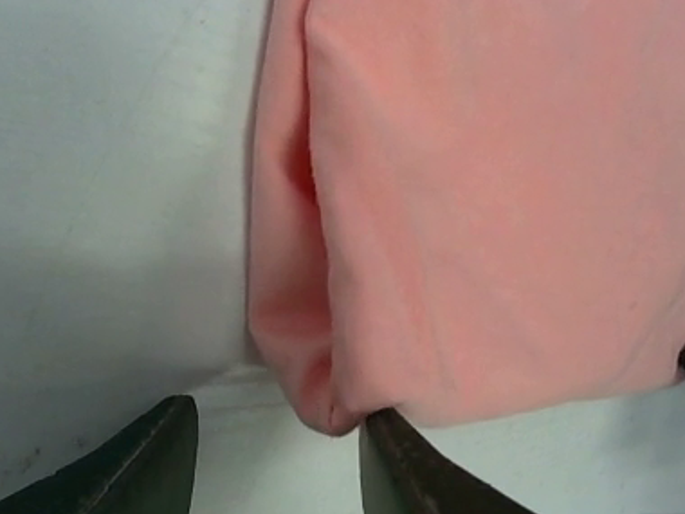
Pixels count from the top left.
Prompt: Camera distance of the spot at column 226, row 267?
Response: about 0.15m

Prompt: Please report the distance between the lens and the spot at column 431, row 298.
Response: about 0.17m

Prompt: Distance from camera to the spot at column 485, row 17: does it exceed 0.4m? Return a boolean.
Response: false

Prompt: What distance is the spot at column 182, row 381 from the camera at?
Response: about 0.14m

Prompt: Say the depth of the spot at column 249, row 386.
Response: about 0.16m

